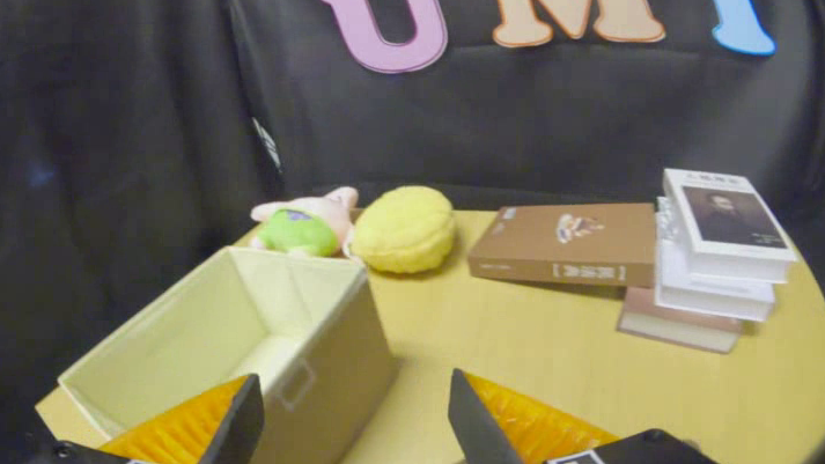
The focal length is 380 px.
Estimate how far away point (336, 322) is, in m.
0.305
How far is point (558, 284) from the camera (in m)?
0.477
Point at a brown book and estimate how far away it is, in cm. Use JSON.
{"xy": [552, 243], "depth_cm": 49.1}
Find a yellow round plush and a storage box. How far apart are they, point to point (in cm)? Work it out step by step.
Yellow round plush: pixel (403, 226), depth ~ 56.5 cm
Storage box: pixel (270, 315), depth ~ 48.9 cm
Difference in the image plane ~ 23.1 cm
Depth difference = 56.5 - 48.9 = 7.6 cm
Straight-line distance = sqrt(difference in the image plane**2 + depth difference**2) = sqrt(23.1**2 + 7.6**2) = 24.3 cm
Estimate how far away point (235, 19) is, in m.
0.864
